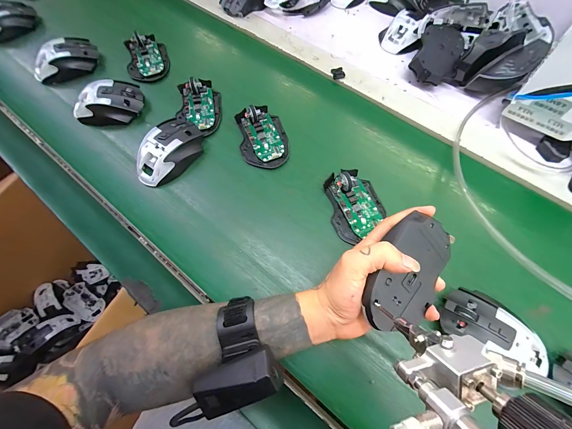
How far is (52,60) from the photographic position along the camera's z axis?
471 mm

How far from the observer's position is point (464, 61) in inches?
16.38

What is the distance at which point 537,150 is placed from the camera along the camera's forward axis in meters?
0.405

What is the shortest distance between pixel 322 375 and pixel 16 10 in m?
0.890

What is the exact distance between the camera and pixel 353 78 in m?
0.468

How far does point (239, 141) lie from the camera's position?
424mm

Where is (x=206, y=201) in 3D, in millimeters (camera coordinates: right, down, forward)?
(-117, -18, 389)

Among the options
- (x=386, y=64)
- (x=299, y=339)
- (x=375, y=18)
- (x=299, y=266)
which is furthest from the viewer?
(x=375, y=18)

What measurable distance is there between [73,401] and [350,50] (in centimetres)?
62.0

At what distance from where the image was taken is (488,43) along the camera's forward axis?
0.401 metres

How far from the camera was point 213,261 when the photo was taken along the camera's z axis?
34.8 centimetres

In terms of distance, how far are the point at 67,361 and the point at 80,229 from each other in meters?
0.195

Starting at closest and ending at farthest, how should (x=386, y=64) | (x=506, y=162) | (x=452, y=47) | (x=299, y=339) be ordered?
(x=299, y=339), (x=506, y=162), (x=452, y=47), (x=386, y=64)

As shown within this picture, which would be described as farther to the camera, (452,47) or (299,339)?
(452,47)

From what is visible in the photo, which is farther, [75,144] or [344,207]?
[75,144]

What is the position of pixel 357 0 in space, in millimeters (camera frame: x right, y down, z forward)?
(147, -442, 549)

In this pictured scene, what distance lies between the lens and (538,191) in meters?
0.387

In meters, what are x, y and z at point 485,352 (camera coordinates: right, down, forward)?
(0.113, 0.078, 0.151)

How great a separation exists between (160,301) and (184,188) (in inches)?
6.42

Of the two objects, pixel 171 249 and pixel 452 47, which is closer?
pixel 171 249

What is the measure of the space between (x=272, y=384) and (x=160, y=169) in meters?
0.319

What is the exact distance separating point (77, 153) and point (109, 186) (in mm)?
101

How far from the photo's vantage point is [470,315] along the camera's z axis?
0.961 feet
